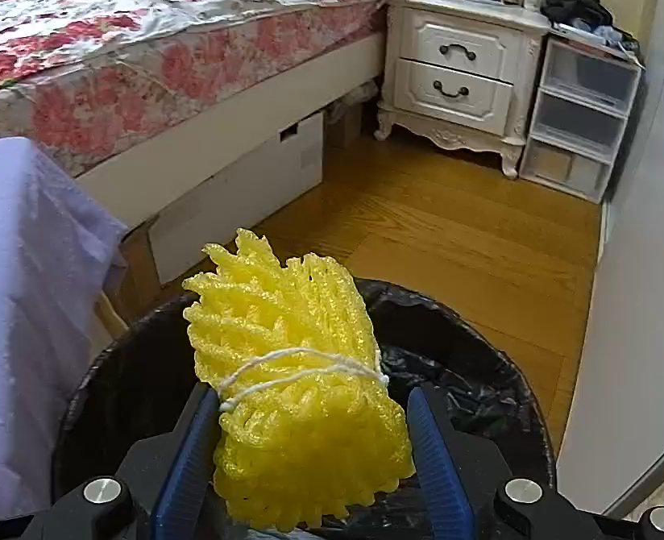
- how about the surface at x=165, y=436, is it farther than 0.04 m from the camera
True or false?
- true
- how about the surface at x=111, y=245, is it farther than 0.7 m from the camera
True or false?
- false
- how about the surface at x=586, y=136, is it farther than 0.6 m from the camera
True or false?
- true
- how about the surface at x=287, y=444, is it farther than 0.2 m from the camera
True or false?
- false
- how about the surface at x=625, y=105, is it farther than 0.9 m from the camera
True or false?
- true
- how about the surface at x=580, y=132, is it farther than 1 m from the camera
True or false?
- true
